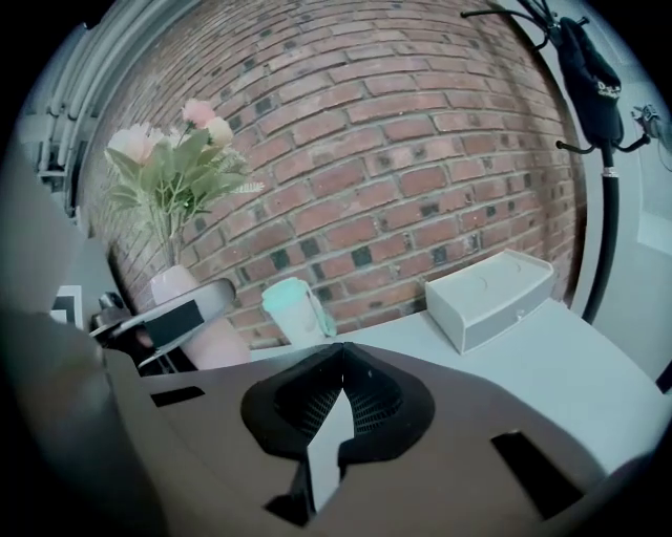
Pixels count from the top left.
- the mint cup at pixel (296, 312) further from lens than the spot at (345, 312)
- no
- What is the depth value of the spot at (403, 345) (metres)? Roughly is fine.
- 0.29 m
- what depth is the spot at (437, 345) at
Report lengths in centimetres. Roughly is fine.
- 25 cm
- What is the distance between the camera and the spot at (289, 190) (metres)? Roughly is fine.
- 0.31 m
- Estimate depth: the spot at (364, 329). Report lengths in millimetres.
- 379 mm
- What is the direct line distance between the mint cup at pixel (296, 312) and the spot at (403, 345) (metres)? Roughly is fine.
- 0.22 m
